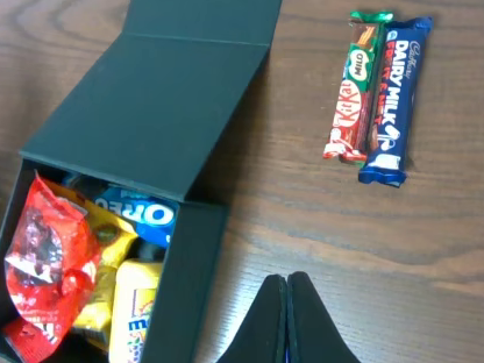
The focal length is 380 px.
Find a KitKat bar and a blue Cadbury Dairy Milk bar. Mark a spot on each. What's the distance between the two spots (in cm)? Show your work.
KitKat bar: at (346, 147), depth ≈ 32.0 cm
Blue Cadbury Dairy Milk bar: at (407, 33), depth ≈ 31.6 cm
Gap in the image plane ≈ 10.9 cm
Depth gap = 32.0 − 31.6 = 0.4 cm
Distance = √(gap in the image plane² + depth gap²) = √(10.9² + 0.4²) = 10.9 cm
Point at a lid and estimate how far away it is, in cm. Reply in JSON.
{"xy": [130, 132], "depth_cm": 34.9}
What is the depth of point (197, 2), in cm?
42.0
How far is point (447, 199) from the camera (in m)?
0.304
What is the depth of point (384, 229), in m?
0.317
